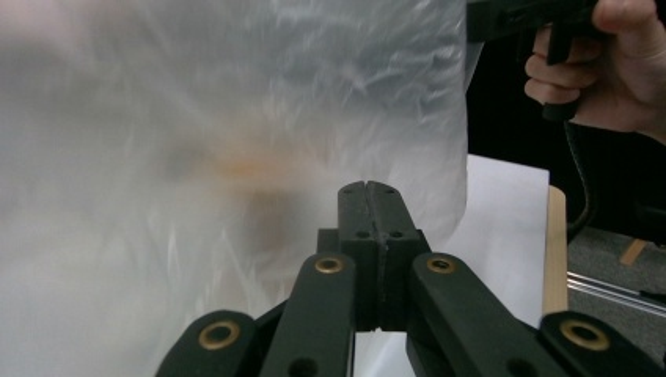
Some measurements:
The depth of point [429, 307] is 6.3 centimetres.
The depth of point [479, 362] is 4.7 centimetres.
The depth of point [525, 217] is 41.3 centimetres.
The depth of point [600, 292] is 124.7 centimetres.
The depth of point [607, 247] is 144.7 centimetres.
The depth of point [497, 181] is 48.6 centimetres.
